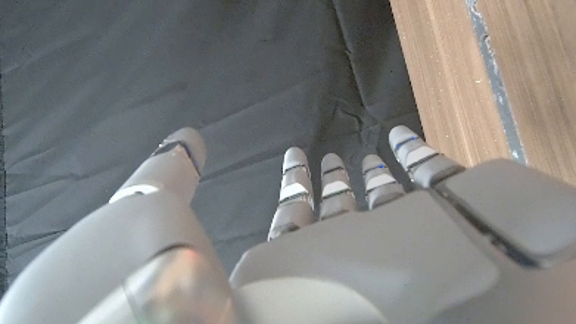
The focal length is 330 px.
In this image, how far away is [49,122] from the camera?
677 millimetres

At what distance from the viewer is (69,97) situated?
26.33 inches

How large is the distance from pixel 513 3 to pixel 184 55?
0.54 m

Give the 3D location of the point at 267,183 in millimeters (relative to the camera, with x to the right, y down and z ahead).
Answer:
(-35, 31, 557)

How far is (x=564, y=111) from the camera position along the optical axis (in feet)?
0.57

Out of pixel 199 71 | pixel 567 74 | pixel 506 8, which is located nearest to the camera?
pixel 567 74

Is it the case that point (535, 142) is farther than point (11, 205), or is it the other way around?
point (11, 205)

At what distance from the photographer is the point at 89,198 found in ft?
2.11

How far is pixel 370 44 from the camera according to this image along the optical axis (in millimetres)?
528

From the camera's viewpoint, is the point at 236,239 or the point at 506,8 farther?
the point at 236,239

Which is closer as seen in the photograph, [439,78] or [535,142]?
[535,142]

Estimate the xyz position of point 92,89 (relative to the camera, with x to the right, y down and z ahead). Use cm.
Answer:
(-39.9, -13.8, 65.8)

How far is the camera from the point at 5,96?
709mm

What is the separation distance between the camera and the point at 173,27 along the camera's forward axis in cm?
62.0

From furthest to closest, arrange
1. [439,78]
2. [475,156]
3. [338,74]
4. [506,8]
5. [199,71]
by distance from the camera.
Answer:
1. [199,71]
2. [338,74]
3. [439,78]
4. [475,156]
5. [506,8]

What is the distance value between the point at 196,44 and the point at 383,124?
0.37 meters

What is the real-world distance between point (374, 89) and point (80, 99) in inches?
22.95

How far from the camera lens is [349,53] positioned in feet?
1.75

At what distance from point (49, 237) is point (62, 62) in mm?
331

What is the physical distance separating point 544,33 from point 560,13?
0.02 metres

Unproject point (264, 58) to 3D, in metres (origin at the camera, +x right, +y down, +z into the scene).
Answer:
(-0.042, -0.171, 0.571)

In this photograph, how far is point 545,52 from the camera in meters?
0.17

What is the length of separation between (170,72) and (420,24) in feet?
1.48
